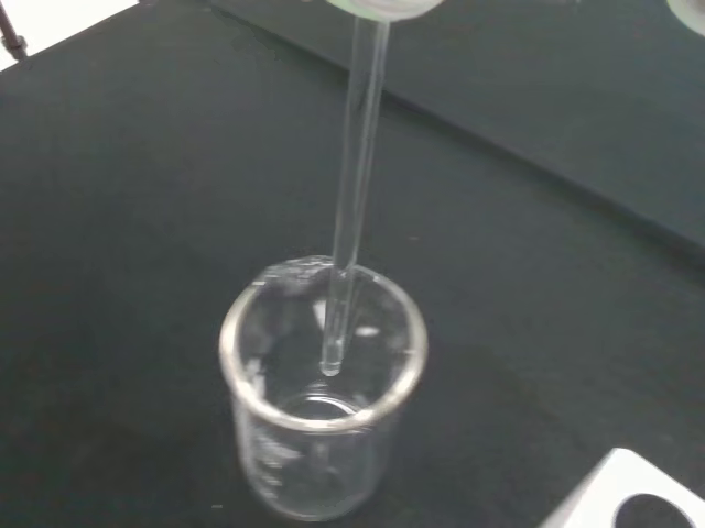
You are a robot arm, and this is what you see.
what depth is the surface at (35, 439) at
Around 0.297 m
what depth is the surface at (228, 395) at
Around 0.318 m
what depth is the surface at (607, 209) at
Around 0.420 m
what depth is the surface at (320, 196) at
Around 0.407 m
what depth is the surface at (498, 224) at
Around 0.404 m
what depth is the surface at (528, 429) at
Around 0.319 m
